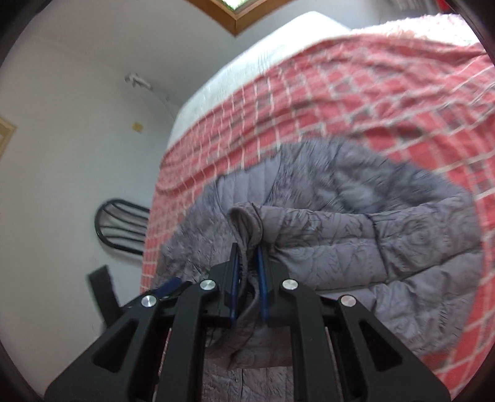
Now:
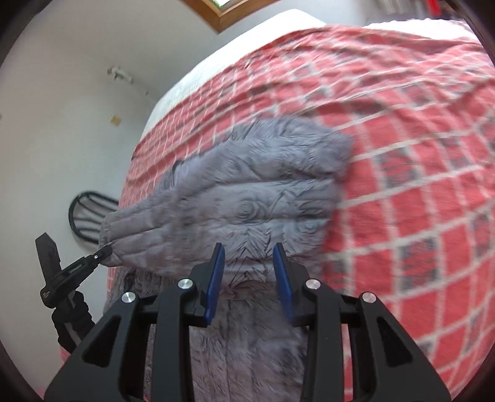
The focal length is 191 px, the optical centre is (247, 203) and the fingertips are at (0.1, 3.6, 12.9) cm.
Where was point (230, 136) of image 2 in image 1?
[279, 154]
